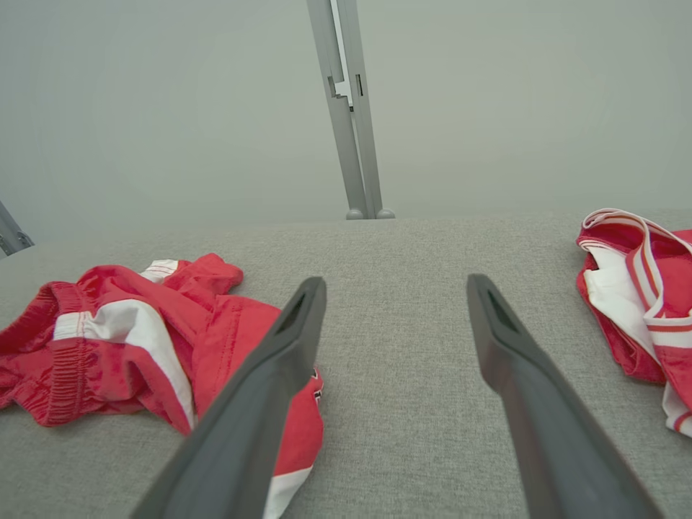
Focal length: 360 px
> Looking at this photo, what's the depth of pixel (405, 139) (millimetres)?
Around 656 millimetres
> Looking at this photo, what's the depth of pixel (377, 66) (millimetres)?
Around 599 millimetres
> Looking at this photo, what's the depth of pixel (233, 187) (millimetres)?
Around 824 millimetres
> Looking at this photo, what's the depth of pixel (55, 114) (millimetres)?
Around 829 millimetres
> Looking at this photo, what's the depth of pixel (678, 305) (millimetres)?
Around 201 millimetres
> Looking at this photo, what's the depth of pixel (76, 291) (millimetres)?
Around 291 millimetres
